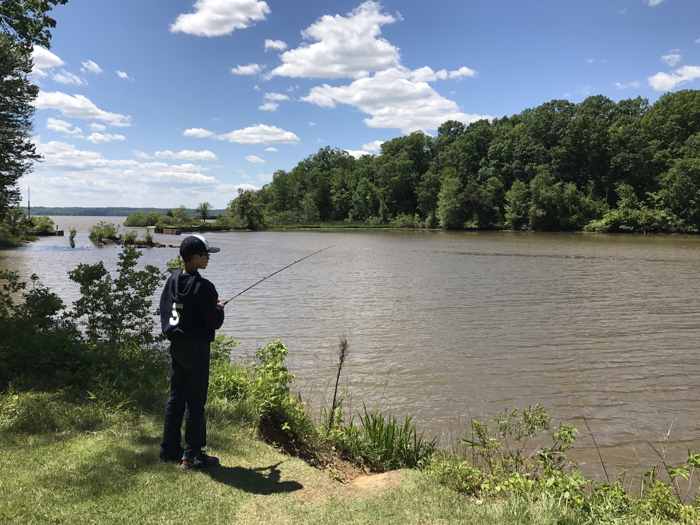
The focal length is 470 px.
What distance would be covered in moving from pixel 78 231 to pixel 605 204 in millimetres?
83514

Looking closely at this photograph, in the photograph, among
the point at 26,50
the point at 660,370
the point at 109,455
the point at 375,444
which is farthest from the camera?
the point at 26,50

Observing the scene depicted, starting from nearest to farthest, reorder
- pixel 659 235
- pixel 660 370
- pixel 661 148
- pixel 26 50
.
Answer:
pixel 660 370 → pixel 26 50 → pixel 659 235 → pixel 661 148

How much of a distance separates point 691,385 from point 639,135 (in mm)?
82096

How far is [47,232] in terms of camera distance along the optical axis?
56.2 meters

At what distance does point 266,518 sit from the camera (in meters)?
3.83

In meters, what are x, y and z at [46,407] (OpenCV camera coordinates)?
(-3.44, 1.64, 5.28)

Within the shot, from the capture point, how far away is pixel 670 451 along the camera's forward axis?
6.81 meters

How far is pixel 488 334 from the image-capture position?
13324 mm

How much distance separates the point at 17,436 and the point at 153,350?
3.17 metres

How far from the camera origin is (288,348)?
37.7 ft

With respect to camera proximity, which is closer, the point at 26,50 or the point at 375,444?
the point at 375,444

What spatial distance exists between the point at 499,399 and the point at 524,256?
2955 centimetres

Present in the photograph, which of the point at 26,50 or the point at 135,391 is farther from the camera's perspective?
the point at 26,50

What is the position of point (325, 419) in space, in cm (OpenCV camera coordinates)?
(-34, 216, 643)

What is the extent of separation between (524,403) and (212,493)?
6.15m

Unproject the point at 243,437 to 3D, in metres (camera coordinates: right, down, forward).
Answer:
(-1.24, 2.02, 5.42)

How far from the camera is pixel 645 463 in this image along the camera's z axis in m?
6.48

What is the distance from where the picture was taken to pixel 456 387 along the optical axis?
30.2 feet

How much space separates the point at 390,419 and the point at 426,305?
1165 centimetres

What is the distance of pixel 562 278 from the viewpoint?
24.1 meters

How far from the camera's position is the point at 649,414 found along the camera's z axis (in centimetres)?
807

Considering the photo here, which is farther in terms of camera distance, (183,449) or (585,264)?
(585,264)
